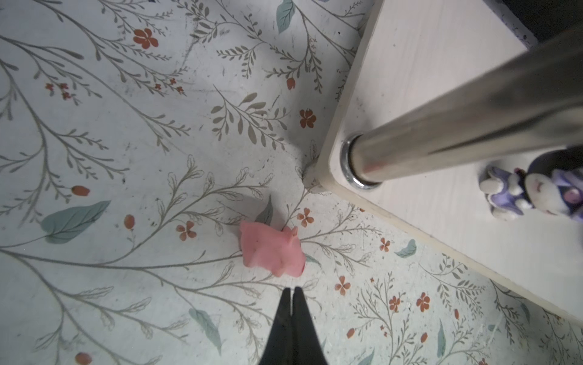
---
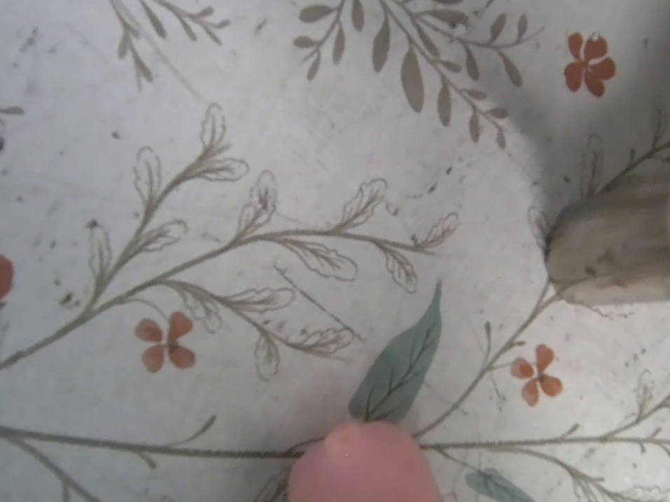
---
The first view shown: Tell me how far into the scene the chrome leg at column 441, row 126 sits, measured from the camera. about 0.064 m
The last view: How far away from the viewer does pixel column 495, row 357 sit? about 0.112 m
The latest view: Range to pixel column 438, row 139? about 0.116 m
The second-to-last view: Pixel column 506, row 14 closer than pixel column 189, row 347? no
